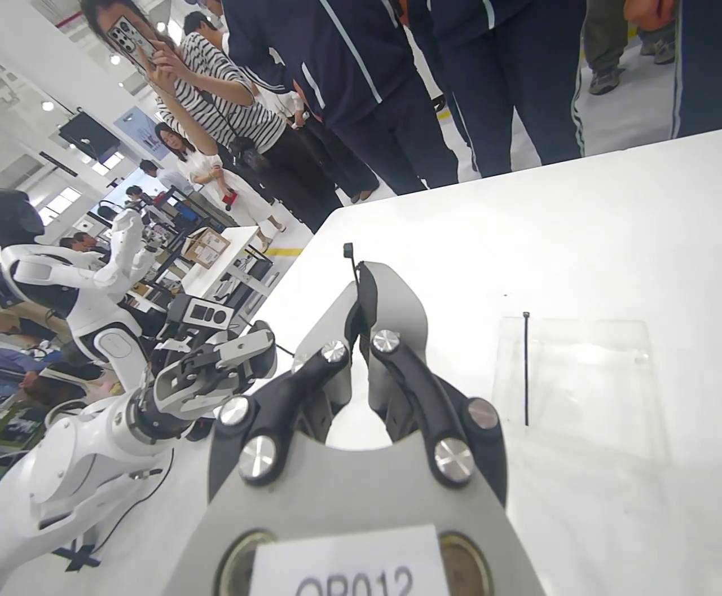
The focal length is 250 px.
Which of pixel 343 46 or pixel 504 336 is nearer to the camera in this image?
pixel 504 336

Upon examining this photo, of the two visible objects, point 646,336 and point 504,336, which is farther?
point 504,336

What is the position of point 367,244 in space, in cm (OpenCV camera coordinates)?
(-2.5, -7.2, 52.5)

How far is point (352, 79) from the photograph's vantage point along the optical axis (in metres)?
0.723

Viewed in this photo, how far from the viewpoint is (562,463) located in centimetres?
18.8

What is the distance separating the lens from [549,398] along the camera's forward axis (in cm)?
21.4

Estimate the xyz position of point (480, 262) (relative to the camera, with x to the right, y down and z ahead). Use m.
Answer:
(0.136, -0.022, 0.337)

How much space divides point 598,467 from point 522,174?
1.204 ft

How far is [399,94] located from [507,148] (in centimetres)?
37.7

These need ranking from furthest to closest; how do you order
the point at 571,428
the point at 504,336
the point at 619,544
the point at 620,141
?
1. the point at 620,141
2. the point at 504,336
3. the point at 571,428
4. the point at 619,544

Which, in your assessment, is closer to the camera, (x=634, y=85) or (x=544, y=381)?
(x=544, y=381)

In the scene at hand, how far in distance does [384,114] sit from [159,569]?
2054mm

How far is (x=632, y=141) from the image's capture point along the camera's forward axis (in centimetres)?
102.4

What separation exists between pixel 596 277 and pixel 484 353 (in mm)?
131

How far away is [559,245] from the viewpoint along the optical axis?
0.286 meters

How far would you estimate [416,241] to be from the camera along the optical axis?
44.0cm

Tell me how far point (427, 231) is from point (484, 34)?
1.791 ft

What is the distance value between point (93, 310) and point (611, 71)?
8.879 ft

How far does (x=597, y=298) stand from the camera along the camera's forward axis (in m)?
0.236

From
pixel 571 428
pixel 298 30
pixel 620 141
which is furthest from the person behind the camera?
pixel 620 141

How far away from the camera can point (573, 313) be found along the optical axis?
0.240 metres

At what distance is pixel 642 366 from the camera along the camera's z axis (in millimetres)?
194

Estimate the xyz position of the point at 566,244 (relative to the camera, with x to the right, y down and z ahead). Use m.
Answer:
(0.210, -0.039, 0.282)
